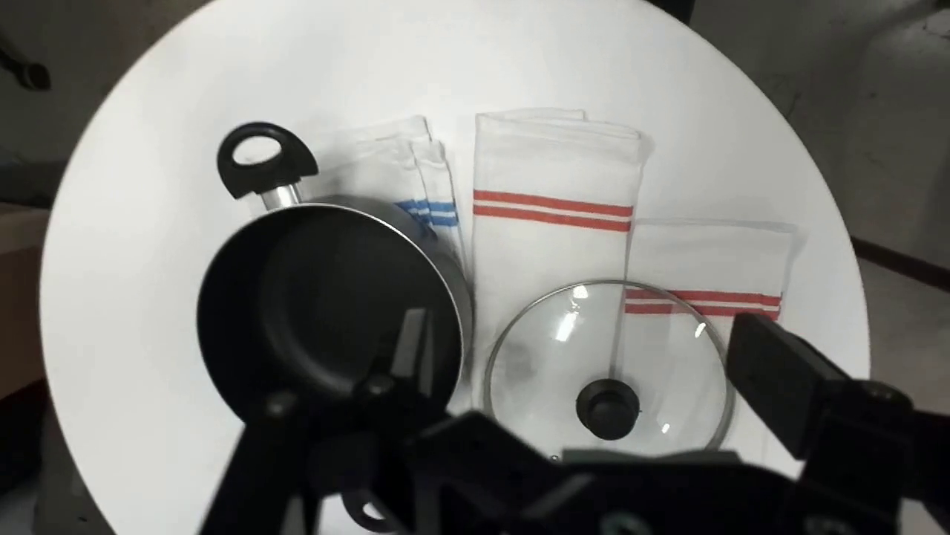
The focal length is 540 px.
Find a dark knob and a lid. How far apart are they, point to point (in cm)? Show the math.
Dark knob: at (608, 402), depth: about 51.6 cm
Lid: at (605, 372), depth: about 56.3 cm
Difference in the image plane: about 2.1 cm
Depth difference = 56.3 - 51.6 = 4.7 cm
Distance = sqrt(difference in the image plane^2 + depth difference^2) = sqrt(2.1^2 + 4.7^2) = 5.1 cm
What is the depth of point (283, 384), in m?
0.57
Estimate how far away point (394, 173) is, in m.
0.54
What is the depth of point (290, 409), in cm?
10.3
